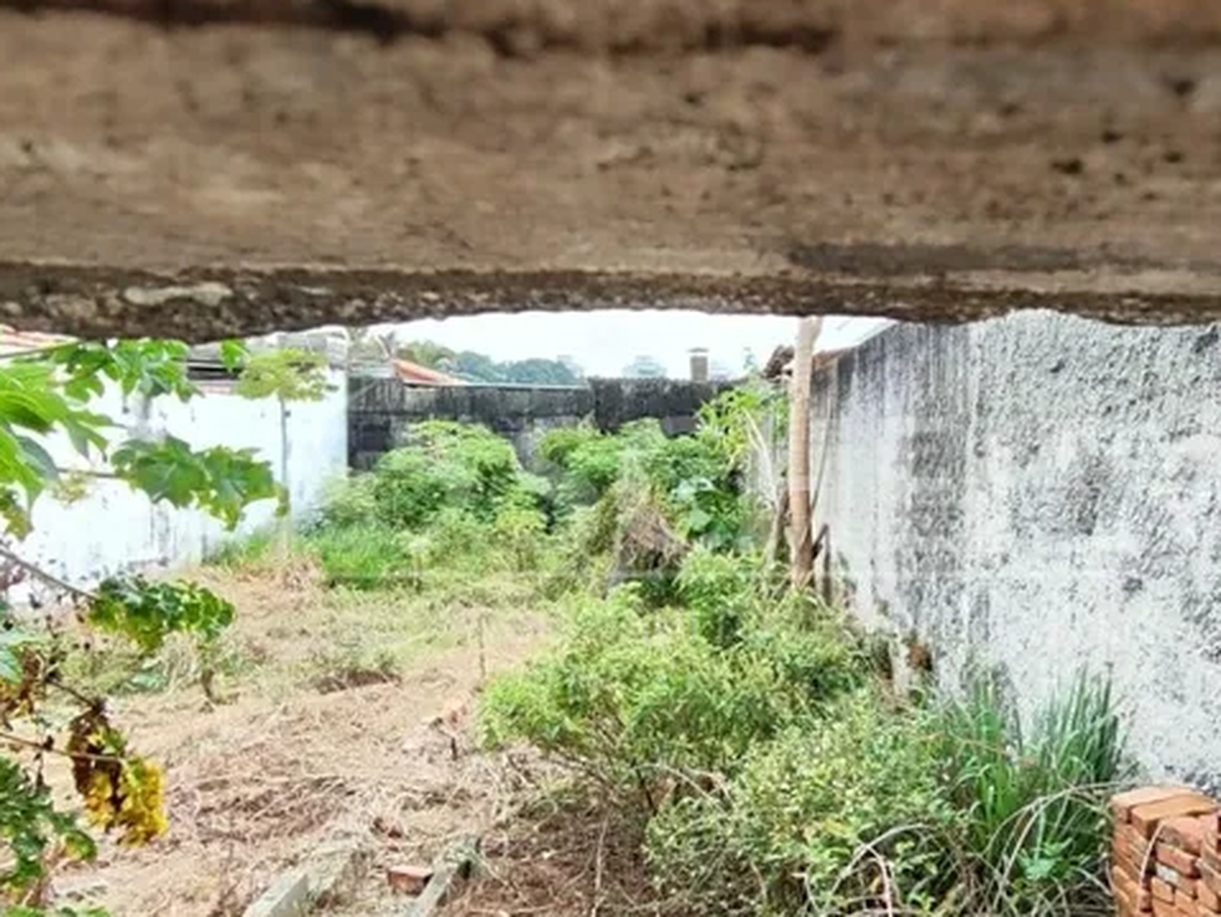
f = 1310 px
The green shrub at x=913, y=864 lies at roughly 387 centimeters from the camera.
